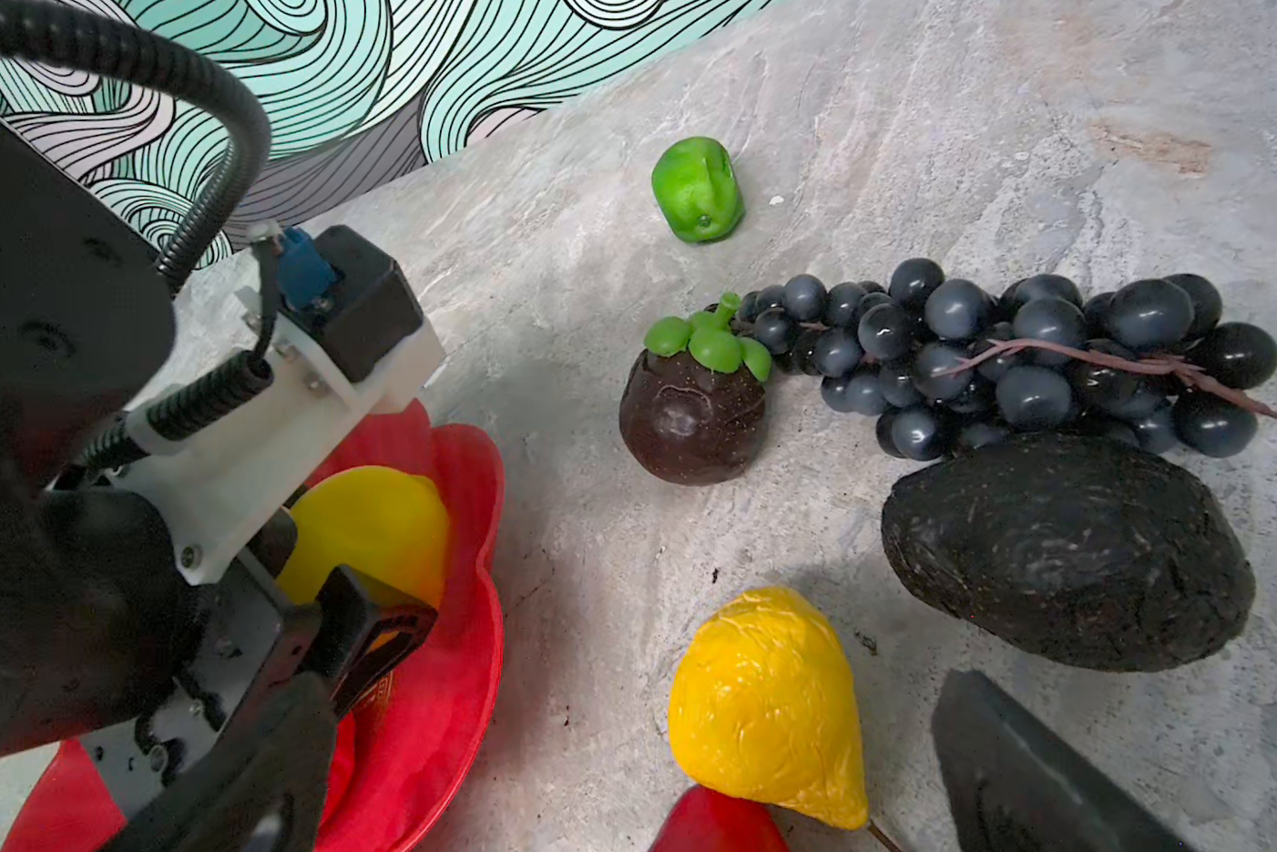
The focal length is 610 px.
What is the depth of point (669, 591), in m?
0.246
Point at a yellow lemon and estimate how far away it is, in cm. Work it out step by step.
Position in the image: (761, 708)
Edges: (668, 723), (855, 703)
Apparent size = √((855 − 668)² + (723 − 703)²) = 188 px
Physical size ≈ 5.1 cm
Distance = focal length × physical size / apparent size = 610 × 5.1 / 188 = 16.5 cm
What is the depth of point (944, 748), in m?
0.091
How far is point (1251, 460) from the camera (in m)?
0.186
